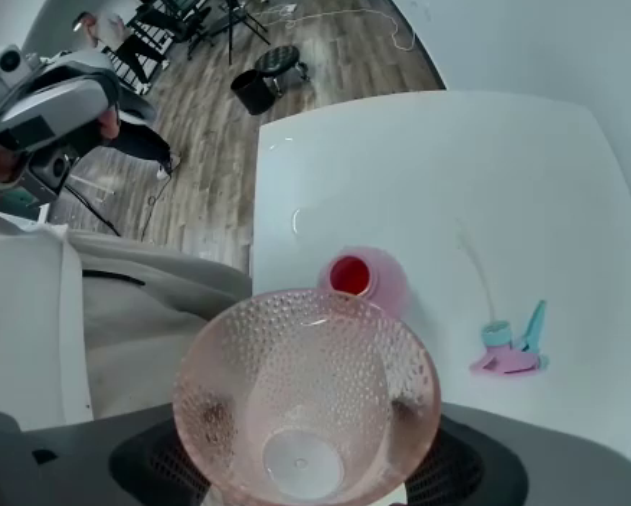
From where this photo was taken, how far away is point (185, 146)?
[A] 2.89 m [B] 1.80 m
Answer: B
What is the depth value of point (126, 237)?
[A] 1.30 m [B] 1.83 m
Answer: B
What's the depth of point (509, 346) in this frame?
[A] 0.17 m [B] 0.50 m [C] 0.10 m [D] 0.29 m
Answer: A
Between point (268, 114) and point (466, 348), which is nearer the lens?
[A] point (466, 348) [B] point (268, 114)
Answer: A
